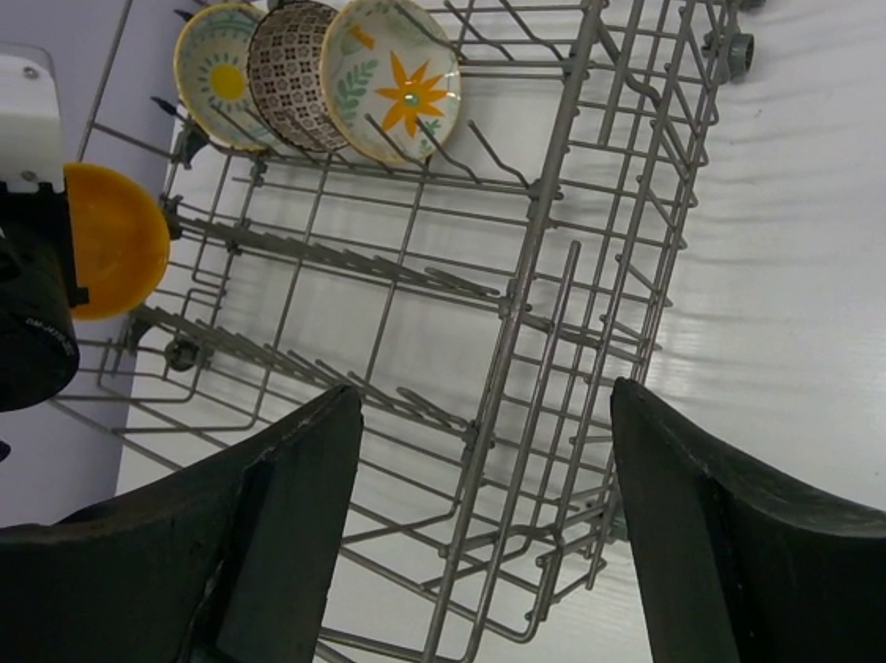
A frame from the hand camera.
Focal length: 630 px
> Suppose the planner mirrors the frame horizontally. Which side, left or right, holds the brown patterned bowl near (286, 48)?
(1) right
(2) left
1
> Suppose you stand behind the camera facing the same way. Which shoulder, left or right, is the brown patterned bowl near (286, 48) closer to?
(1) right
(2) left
2
